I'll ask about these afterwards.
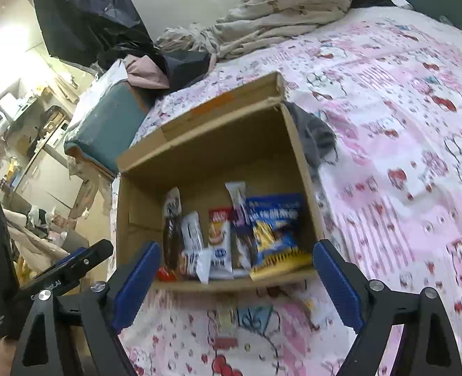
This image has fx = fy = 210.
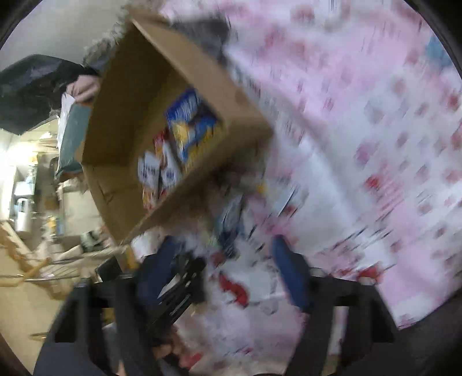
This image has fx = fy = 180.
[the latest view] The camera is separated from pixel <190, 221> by 26.0 cm.
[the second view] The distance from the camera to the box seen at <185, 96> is 17.7 cm.
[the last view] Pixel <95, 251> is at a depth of 179.9 cm.
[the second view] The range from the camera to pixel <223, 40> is 19.0 cm.
